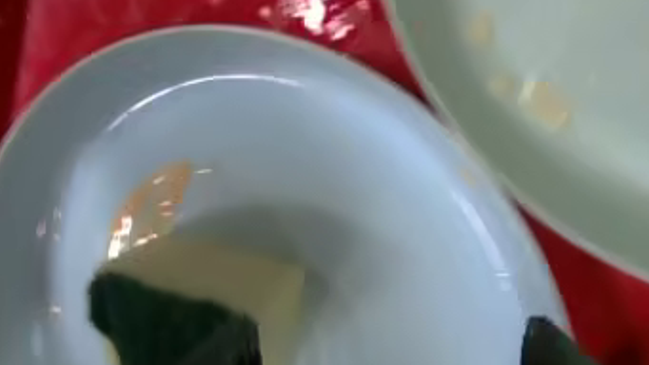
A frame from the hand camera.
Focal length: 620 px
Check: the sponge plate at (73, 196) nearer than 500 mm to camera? Yes.
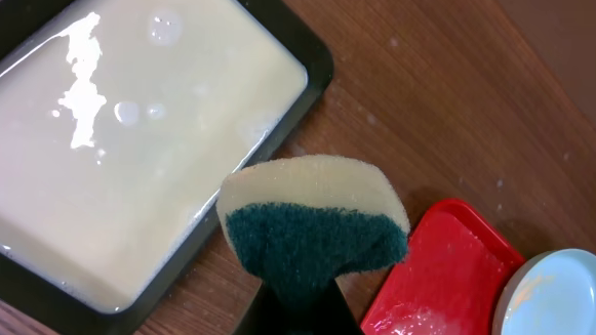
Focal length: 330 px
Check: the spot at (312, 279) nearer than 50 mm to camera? No.
